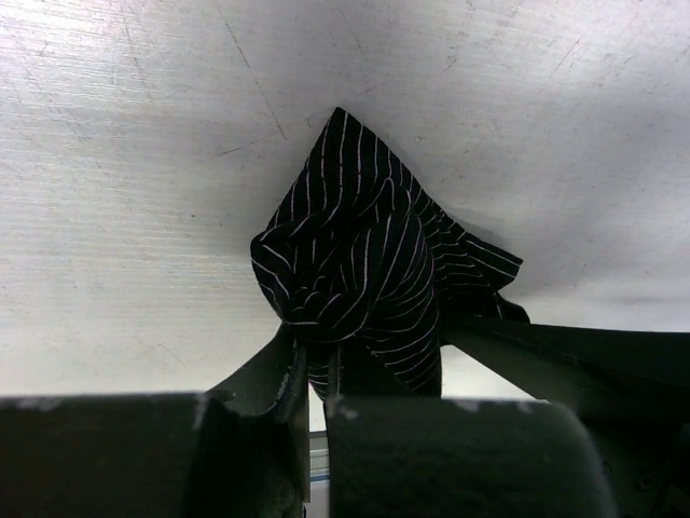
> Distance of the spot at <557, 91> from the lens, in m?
I'd estimate 0.126 m.
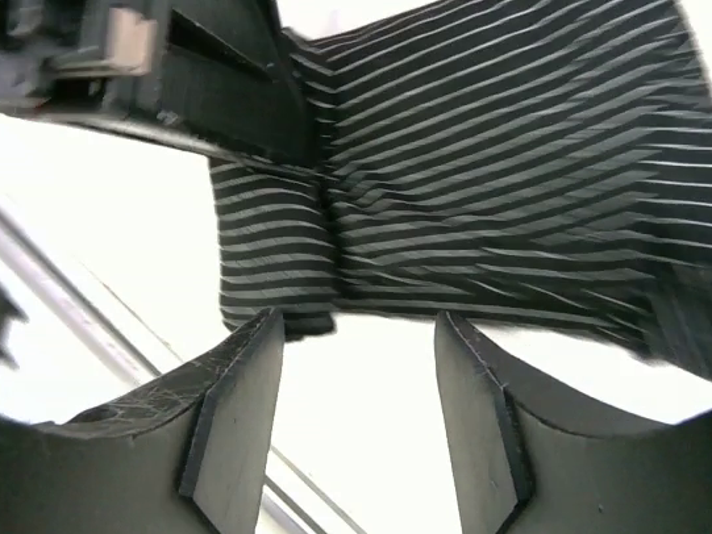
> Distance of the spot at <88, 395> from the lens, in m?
I'd estimate 0.259 m.
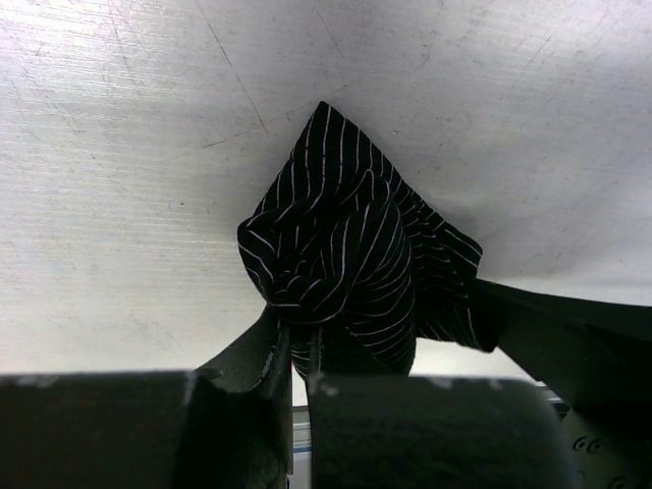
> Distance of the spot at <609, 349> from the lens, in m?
I'd estimate 0.129 m.
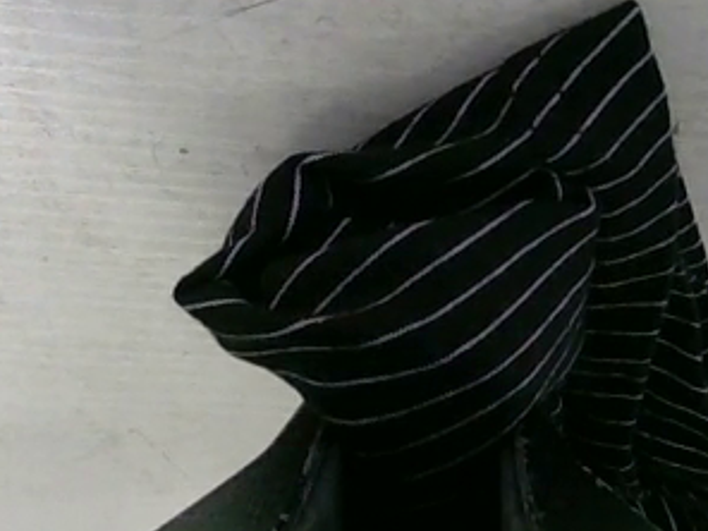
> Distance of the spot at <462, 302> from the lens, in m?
I'd estimate 0.122 m.
